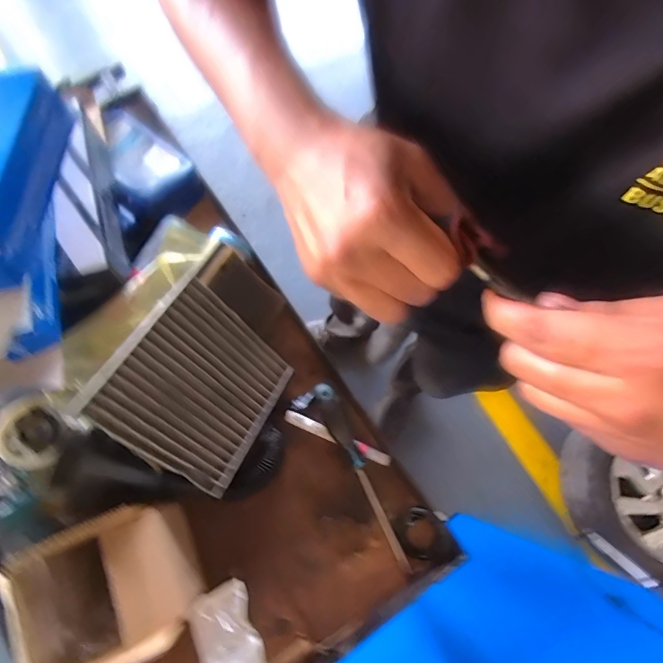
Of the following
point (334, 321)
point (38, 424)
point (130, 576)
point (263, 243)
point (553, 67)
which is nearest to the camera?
point (553, 67)

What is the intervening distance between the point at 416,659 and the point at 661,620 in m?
0.345

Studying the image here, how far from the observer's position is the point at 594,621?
1.703ft

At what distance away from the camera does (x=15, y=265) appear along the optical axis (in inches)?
13.81

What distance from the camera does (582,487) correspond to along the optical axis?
1262 mm

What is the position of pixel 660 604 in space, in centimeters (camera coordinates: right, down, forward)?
(40.2, 33.5, 48.9)

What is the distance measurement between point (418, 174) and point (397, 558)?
0.453 m

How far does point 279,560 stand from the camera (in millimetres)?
491

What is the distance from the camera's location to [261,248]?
1.545 meters

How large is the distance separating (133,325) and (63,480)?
176 millimetres

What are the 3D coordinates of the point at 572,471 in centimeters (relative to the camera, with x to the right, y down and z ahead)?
(78.6, 45.8, 130.4)

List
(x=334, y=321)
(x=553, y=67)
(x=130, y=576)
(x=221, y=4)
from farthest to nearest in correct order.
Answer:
(x=334, y=321)
(x=130, y=576)
(x=221, y=4)
(x=553, y=67)

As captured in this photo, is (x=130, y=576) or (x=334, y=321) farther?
(x=334, y=321)

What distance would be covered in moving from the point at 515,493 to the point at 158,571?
1217mm

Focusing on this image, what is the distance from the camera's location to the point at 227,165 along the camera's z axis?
163.8cm

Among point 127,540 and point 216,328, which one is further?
point 216,328

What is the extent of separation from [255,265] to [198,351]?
16.5cm

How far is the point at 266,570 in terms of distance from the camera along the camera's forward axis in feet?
1.586

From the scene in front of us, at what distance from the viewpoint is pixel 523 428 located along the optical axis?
1.366m

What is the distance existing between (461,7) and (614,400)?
197mm

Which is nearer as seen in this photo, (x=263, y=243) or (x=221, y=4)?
(x=221, y=4)

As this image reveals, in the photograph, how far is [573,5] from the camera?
0.555 ft

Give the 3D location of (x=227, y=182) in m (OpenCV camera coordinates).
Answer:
(-0.424, -0.605, 1.625)
